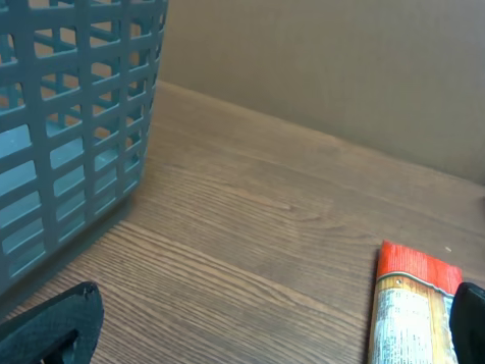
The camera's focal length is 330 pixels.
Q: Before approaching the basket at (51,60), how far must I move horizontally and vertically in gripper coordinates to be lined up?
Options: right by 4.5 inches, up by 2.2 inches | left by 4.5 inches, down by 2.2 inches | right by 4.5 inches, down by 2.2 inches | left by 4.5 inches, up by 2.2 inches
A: left by 4.5 inches, up by 2.2 inches
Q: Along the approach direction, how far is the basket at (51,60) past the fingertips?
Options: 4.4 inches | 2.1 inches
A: 4.4 inches
